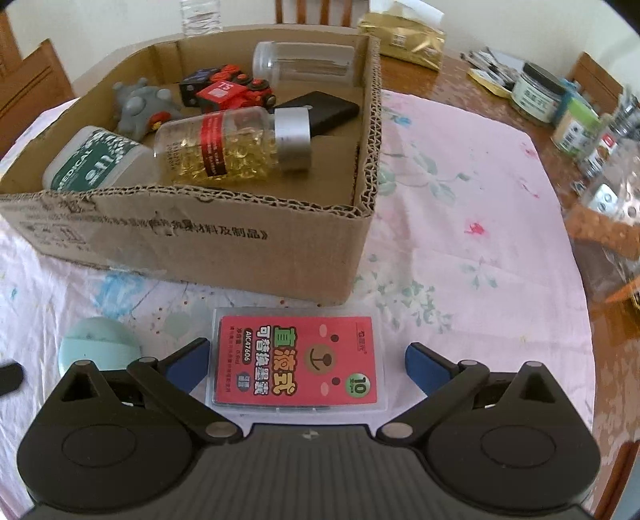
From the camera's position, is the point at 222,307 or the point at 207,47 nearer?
the point at 222,307

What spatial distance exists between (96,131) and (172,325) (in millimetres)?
148

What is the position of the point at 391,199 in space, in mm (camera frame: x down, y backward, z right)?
(-52, -198, 56)

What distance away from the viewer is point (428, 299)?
16.3 centimetres

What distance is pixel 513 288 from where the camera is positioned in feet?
0.547

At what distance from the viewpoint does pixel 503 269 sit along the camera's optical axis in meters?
0.173

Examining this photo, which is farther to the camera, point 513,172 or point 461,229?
point 513,172

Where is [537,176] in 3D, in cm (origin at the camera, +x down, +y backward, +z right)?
(-10.0, -22.6, 23.0)

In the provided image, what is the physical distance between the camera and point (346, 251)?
107 mm

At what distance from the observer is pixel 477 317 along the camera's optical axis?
15.7 centimetres

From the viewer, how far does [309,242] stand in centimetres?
10.5

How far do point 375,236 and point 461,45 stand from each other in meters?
1.221

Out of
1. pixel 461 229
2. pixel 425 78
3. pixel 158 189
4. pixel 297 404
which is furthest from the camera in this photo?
pixel 425 78

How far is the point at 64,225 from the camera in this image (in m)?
0.120

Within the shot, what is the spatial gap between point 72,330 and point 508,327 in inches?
10.28

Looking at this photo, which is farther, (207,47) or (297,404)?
(207,47)

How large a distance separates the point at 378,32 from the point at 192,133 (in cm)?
35.2

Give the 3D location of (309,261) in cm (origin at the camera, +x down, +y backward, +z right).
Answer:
(-0.5, -11.7, -0.1)

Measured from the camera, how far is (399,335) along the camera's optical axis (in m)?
0.153

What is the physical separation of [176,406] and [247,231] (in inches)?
2.53

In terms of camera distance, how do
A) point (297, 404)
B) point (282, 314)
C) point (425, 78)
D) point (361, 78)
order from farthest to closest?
point (425, 78) → point (361, 78) → point (282, 314) → point (297, 404)

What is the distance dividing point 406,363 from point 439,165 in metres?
0.166

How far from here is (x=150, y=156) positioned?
153 millimetres
